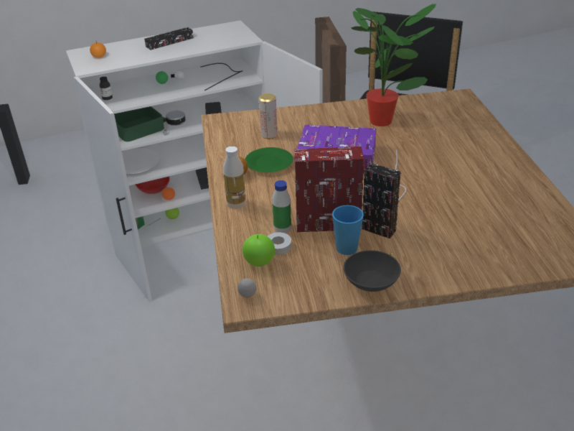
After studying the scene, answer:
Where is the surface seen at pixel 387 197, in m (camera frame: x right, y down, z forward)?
(0.240, -0.044, 1.600)

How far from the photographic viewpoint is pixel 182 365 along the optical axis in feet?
8.24

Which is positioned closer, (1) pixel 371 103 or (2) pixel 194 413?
(1) pixel 371 103

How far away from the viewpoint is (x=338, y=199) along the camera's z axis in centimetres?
164.0

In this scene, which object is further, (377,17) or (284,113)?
(284,113)

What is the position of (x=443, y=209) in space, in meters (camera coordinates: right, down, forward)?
(0.411, -0.016, 1.758)

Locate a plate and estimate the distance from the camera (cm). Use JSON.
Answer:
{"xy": [269, 159], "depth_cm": 198.2}

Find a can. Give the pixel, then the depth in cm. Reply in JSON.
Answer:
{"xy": [267, 116], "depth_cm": 204.0}

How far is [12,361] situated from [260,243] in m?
1.49

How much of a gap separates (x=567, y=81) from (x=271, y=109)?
3066 millimetres

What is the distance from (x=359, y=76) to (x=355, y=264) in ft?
10.46

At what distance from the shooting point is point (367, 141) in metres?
1.94

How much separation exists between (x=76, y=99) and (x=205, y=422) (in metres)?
2.36

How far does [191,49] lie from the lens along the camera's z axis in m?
2.73

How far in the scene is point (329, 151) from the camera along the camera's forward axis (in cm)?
160.7

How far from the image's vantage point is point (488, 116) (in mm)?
2164

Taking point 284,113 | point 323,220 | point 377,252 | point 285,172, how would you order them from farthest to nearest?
point 284,113
point 285,172
point 323,220
point 377,252

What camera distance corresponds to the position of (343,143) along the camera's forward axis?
1.93 meters

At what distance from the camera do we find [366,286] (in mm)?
1464
